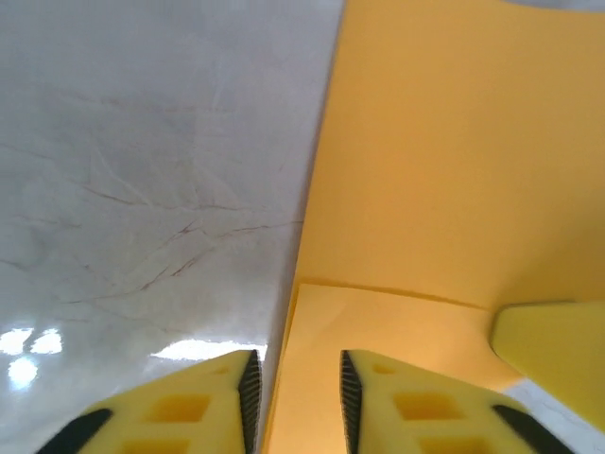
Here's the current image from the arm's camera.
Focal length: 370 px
### which is nearer, the point at (45, 224) or the point at (364, 86)
Format: JSON
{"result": "point at (45, 224)"}

### What is the direct line distance between the point at (192, 171) and the point at (407, 266)? Give it in meters. Format: JSON
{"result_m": 0.074}

### In this photo, does the point at (191, 278) lie less than 0.2m from the point the shot was taken from? Format: JSON
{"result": true}

### Tell me if the point at (81, 275) is nearer to the camera than 0.2m. Format: JSON
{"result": true}

### is the point at (407, 266) closer than 0.051m to the camera
Format: JSON
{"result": false}

